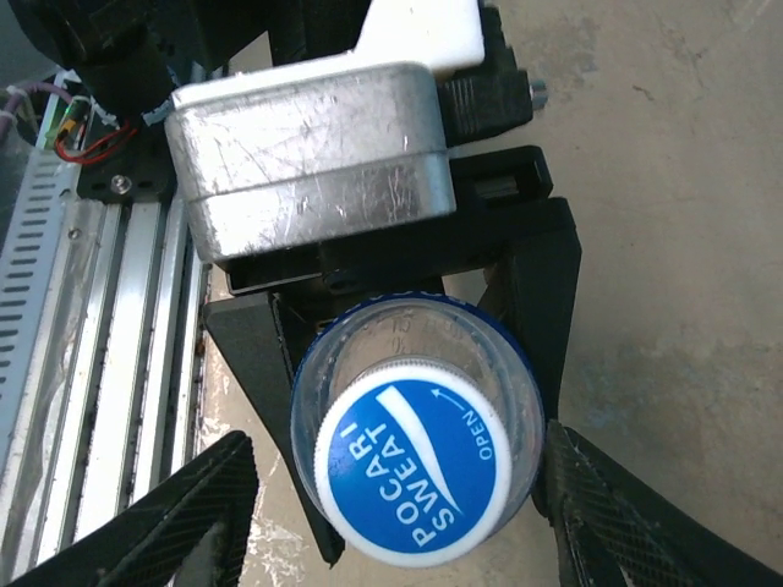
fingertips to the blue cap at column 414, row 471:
2.6 cm.
